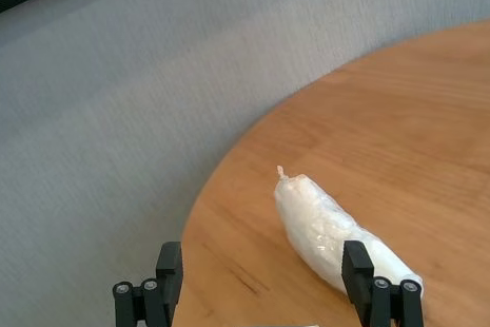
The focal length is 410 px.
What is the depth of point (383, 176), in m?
0.37
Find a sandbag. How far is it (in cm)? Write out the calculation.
Pixel: (326, 232)
Endpoints: (315, 271), (357, 223)
Size in the image = √((357 - 315)² + (271 - 223)²) = 64 px
Real size ≈ 4.4 cm
Depth = focal length × real size / size in the image = 410 × 4.4 / 64 = 28.2 cm
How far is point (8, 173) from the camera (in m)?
0.47
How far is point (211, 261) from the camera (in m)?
0.36
